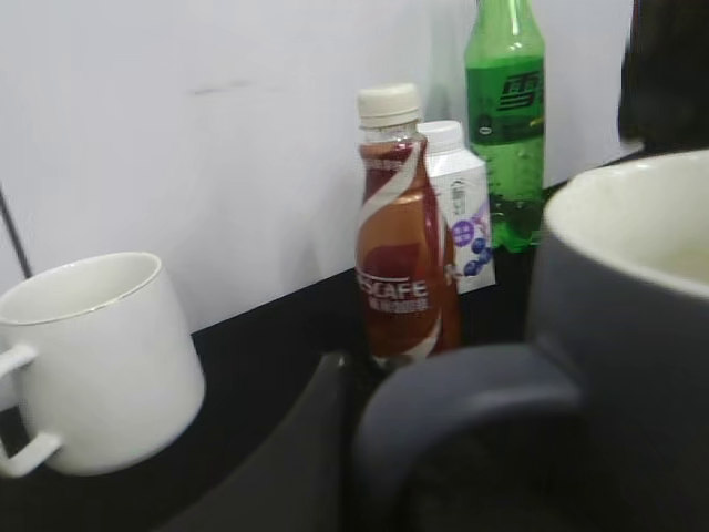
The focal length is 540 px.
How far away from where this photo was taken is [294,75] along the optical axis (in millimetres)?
399

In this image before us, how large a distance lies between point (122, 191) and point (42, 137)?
53mm

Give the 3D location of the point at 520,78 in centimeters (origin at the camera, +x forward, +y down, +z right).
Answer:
(40.0, -12.3, 12.1)

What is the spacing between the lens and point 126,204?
35.3cm

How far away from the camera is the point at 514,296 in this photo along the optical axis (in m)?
0.377

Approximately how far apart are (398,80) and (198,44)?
16.8 cm

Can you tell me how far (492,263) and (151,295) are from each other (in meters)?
0.234

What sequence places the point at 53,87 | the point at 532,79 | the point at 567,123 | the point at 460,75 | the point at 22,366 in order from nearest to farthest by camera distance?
the point at 22,366, the point at 53,87, the point at 532,79, the point at 460,75, the point at 567,123

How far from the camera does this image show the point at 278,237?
41.8 cm

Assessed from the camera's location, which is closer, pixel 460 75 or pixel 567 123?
pixel 460 75

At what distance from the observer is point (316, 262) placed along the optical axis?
0.441 m

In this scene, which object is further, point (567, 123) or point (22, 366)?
point (567, 123)

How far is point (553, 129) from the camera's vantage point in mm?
579

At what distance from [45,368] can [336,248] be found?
239mm

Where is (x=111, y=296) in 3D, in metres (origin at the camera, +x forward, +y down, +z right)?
(0.317, 0.029, -0.141)

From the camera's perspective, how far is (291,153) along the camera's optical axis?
1.347ft

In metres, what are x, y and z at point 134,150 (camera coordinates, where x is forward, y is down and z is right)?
(0.349, -0.062, -0.140)

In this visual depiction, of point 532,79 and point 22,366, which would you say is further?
point 532,79

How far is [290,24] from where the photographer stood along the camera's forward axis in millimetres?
389

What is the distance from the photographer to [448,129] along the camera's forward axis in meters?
0.371

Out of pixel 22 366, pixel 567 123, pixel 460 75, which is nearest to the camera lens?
pixel 22 366

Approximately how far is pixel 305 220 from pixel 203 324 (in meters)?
0.110
